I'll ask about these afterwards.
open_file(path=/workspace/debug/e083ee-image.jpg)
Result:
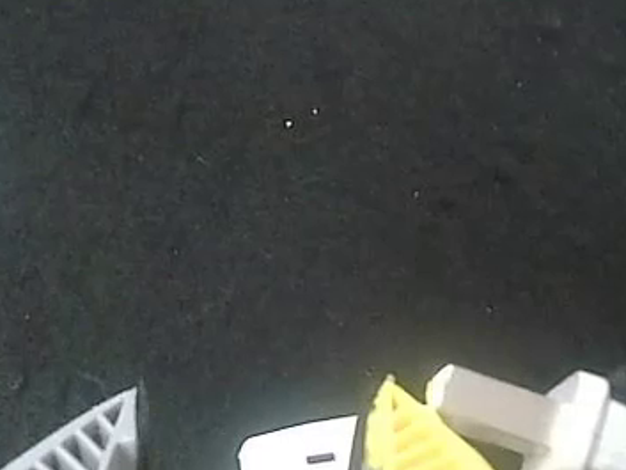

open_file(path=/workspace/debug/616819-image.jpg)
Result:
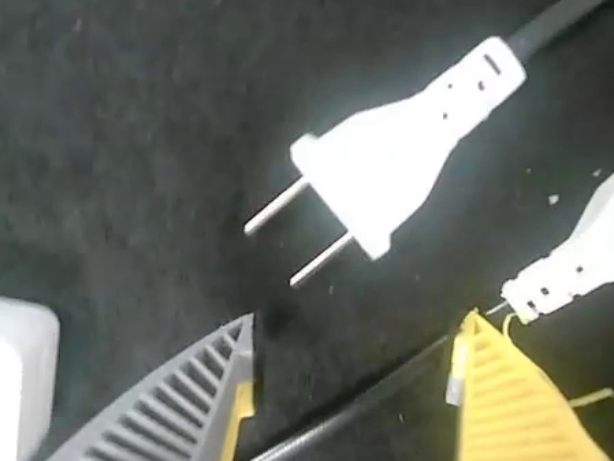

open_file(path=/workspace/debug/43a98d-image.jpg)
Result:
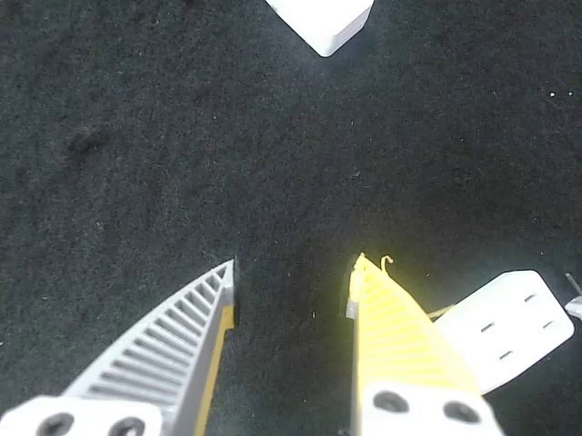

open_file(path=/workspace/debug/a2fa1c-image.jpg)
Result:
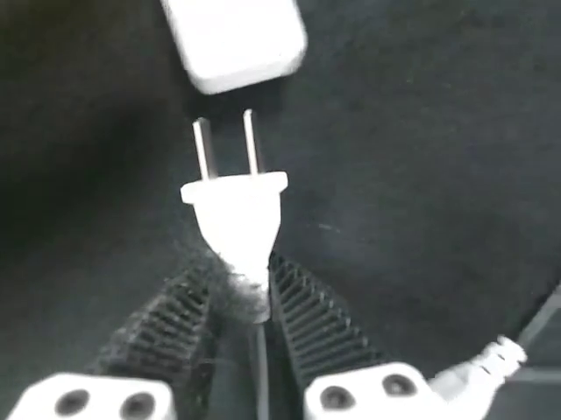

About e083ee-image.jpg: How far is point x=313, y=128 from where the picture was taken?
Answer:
About 9.5 in from the camera.
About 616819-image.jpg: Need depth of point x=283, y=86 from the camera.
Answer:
Depth: 4.0 in.
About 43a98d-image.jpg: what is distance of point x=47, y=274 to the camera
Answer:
It's roughly 6.3 in from the lens.
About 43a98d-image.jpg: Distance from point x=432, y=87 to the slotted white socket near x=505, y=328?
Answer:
Estimated: 4.3 in.
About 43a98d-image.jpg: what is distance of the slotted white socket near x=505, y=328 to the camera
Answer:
Close to 6.0 in.
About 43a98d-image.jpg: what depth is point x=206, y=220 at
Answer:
Maybe 6.6 in.
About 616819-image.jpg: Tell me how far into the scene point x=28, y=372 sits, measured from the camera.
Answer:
Around 3.9 in.
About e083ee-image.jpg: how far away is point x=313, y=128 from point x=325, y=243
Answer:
approx 1.5 in
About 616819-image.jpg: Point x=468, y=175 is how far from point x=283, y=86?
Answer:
Around 1.3 in, point to point.
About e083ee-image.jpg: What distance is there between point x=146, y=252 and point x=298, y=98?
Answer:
Somewhere around 2.7 in.
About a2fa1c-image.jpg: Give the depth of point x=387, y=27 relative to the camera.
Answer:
Somewhere near 5.0 in.
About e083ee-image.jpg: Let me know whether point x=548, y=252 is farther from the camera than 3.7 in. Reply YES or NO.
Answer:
YES
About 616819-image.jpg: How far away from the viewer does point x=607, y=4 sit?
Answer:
3.8 in or so.
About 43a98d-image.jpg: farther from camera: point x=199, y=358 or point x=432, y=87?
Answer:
Farther: point x=432, y=87
